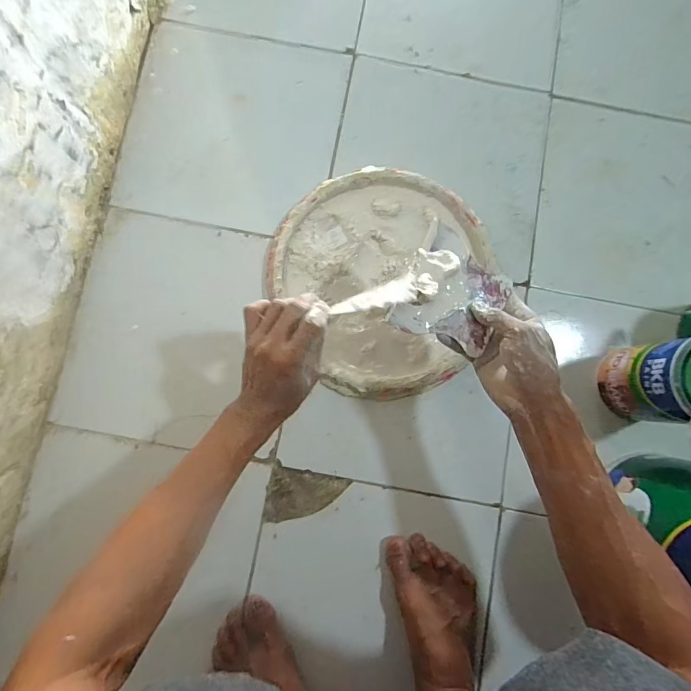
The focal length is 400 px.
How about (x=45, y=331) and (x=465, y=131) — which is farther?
(x=465, y=131)

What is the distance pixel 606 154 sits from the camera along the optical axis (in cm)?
59.3

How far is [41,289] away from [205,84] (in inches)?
13.72

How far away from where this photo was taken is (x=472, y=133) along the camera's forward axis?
59.4cm

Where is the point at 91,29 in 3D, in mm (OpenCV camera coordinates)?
(-301, -375, 478)

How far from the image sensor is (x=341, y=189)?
0.550m

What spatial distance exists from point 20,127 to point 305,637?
0.640 m

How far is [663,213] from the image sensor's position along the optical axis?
568mm

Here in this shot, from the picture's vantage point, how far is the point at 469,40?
59.6 centimetres

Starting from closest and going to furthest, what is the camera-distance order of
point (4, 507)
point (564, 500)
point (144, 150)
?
point (564, 500), point (4, 507), point (144, 150)

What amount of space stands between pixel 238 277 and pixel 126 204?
0.180 metres

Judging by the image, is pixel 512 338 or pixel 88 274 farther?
pixel 88 274

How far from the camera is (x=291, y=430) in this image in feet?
1.712

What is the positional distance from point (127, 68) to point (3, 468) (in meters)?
0.546

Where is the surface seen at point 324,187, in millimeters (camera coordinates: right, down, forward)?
(-28, -215, 547)

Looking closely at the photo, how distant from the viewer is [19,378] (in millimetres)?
465

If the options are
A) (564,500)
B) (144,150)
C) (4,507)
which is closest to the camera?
(564,500)

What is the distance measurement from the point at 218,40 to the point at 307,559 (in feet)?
2.316

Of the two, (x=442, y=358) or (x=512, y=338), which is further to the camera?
(x=442, y=358)

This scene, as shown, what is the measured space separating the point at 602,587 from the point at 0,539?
25.38 inches

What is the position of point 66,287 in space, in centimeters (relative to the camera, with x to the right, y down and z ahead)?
(-35.8, -7.5, 51.6)

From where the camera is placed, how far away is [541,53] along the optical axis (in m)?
0.603

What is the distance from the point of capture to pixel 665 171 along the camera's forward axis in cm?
60.1
